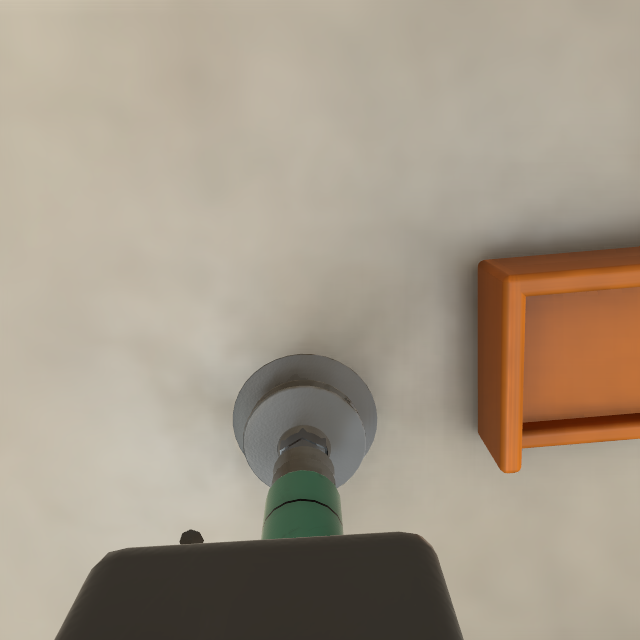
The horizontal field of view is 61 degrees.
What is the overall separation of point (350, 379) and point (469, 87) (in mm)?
87

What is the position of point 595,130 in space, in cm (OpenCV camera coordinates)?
(7.4, -5.1, 14.7)

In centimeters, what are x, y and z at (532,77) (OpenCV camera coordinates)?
(5.6, -6.3, 14.3)

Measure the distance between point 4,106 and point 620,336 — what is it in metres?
0.18

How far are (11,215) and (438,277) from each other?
12.0cm

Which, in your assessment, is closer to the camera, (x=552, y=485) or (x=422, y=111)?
(x=422, y=111)

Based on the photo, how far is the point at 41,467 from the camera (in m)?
0.17

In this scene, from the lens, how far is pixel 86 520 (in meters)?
0.18

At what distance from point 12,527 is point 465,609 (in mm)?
156

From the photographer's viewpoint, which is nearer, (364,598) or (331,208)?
(364,598)

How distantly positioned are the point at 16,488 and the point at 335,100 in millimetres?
154

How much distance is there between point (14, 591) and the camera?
7.34 inches

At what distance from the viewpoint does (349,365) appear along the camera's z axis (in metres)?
0.17

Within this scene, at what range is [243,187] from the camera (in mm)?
150

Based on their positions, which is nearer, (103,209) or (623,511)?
(103,209)

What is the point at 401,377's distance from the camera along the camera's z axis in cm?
16.7

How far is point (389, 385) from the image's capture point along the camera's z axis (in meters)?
0.17

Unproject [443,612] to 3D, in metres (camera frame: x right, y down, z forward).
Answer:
(0.009, 0.022, 0.041)

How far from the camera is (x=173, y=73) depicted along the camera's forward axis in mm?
141

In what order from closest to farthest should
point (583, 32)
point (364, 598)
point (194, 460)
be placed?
point (364, 598), point (583, 32), point (194, 460)

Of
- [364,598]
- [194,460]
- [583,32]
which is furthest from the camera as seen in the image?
[194,460]

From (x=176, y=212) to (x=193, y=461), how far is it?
0.255 ft

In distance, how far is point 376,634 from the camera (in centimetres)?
3.9
